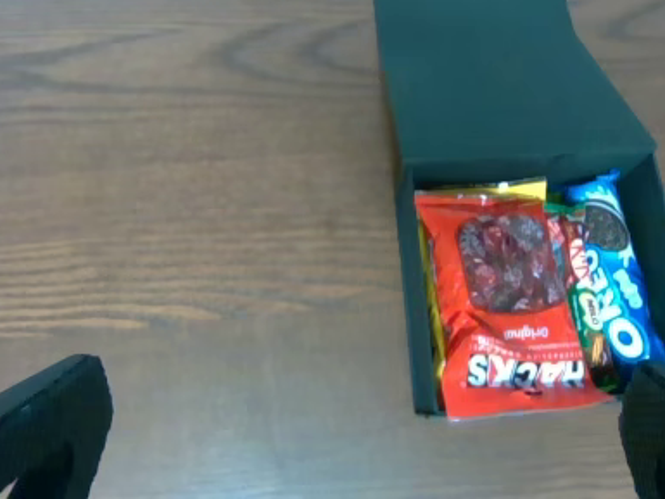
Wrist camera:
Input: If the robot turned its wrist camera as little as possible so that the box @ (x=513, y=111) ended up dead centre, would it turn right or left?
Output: right
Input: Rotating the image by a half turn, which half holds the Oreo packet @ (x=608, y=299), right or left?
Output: left
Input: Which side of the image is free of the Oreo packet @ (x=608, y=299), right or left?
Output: left
